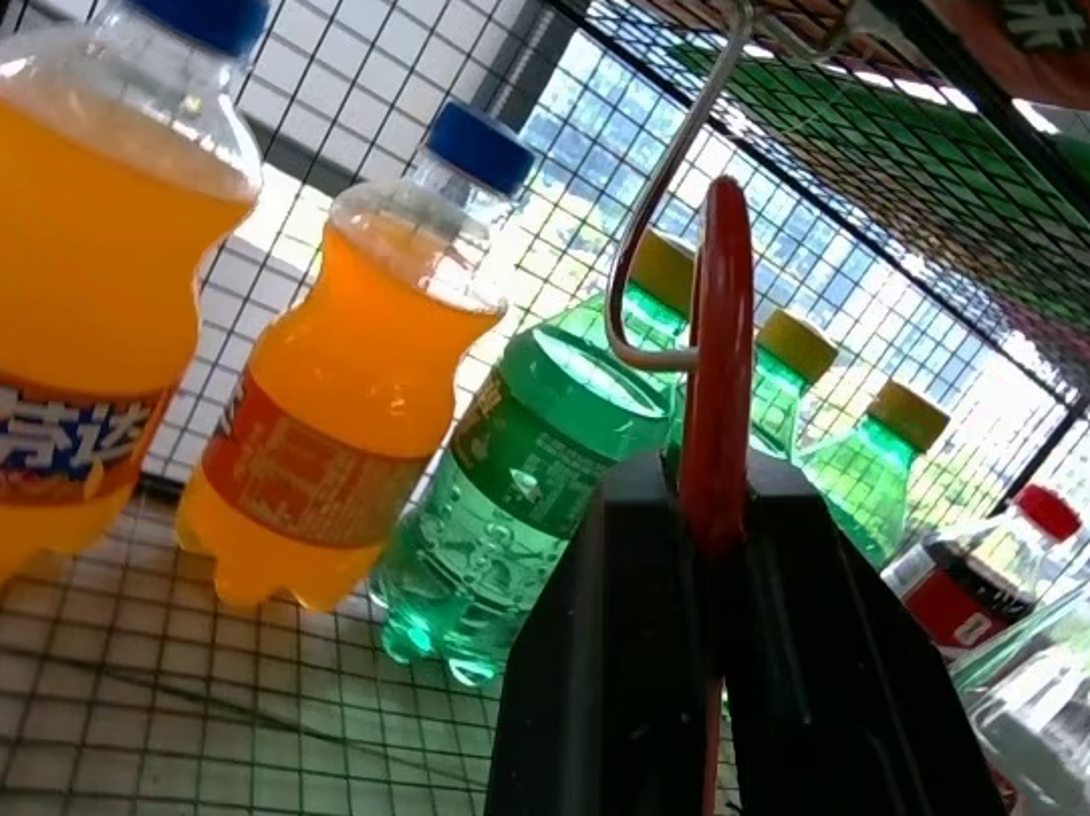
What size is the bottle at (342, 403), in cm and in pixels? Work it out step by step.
Physical size ≈ 16.0 cm
Opposite edges: (242, 605), (485, 119)
Apparent size = sqrt((485 - 242)^2 + (605 - 119)^2) = 543 px
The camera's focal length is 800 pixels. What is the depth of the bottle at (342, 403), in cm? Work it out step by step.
Depth = focal length * physical size / apparent size = 800 * 16.0 / 543 = 23.6 cm
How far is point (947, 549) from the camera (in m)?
0.370
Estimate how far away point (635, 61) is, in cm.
28.2
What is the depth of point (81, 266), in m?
0.172
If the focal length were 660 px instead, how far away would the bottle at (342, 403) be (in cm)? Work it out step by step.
Depth = focal length * physical size / apparent size = 660 * 16.0 / 543 = 19.4 cm
